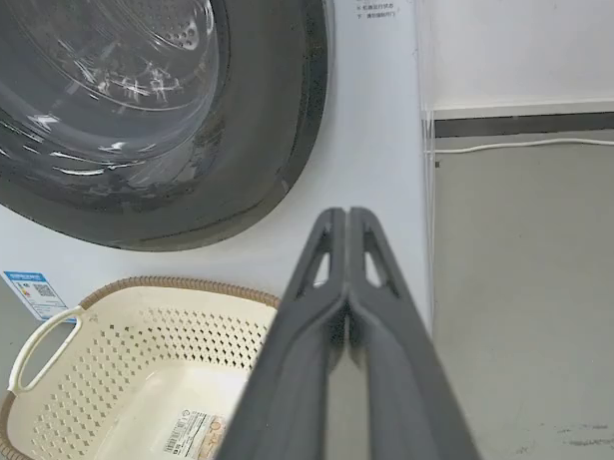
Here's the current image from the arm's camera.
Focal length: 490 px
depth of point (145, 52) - 47.6 centimetres
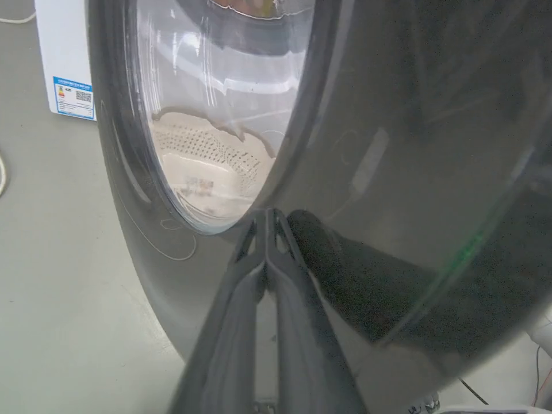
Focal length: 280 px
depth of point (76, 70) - 48.0 centimetres
